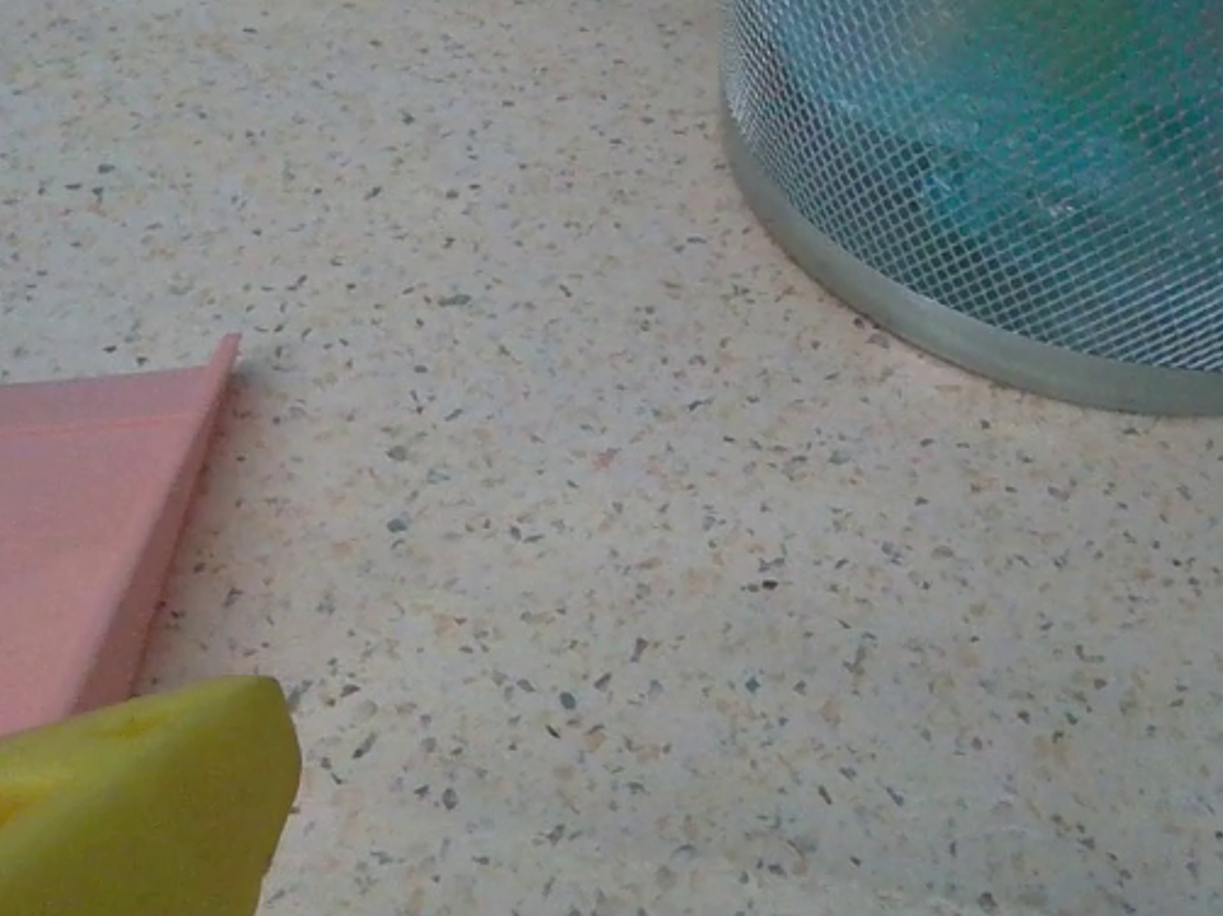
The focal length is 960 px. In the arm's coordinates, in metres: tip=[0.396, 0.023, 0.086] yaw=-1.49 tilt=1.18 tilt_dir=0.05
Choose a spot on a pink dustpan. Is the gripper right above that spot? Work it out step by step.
Pink dustpan: pixel (81, 466)
Spot straight below the gripper: (726, 905)
Gap right in the picture ≈ -0.133 m
Gap up in the picture ≈ 0.077 m
Picture right, in the arm's axes = (cos(yaw), sin(yaw)) = (cos(-1.49), sin(-1.49)) = (0.081, -0.997)
Picture up, in the arm's axes = (-sin(yaw), cos(yaw)) = (0.997, 0.081)
Move = gap right · picture right + gap up · picture up = -0.133 · (0.081, -0.997) + 0.077 · (0.997, 0.081) = (0.066, 0.139) m
Goal = tip + move = (0.396, 0.023) + (0.066, 0.139) = (0.462, 0.162) m
Length of the move = √(0.066² + 0.139²) = 0.154 m
Lined up (within 0.02 m)? 0.154 ≥ 0.02, so no
